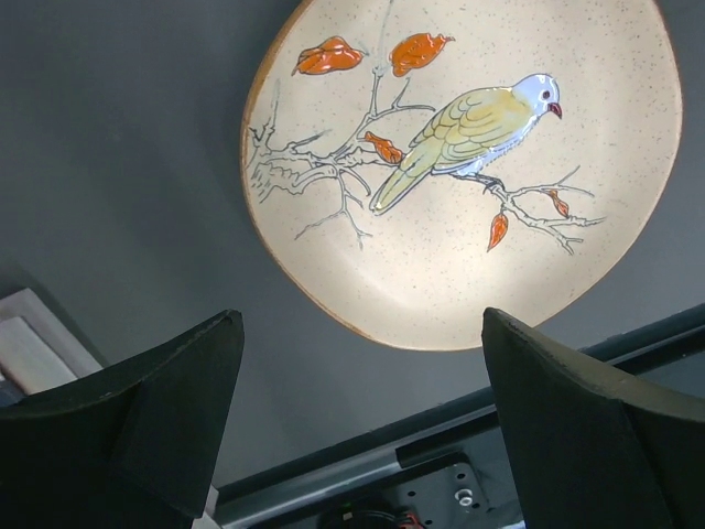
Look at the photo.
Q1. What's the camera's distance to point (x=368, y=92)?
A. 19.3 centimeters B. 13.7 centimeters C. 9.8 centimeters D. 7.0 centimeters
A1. A

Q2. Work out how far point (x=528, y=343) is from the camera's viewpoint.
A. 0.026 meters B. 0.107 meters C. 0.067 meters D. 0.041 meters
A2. B

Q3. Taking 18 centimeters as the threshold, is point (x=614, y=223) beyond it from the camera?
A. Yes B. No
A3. A

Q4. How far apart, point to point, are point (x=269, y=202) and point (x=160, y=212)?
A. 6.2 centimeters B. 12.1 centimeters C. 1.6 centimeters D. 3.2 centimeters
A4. A

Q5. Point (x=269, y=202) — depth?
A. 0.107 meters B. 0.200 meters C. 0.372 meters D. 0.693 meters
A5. B

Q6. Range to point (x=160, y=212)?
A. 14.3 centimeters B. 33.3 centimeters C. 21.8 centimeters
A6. C

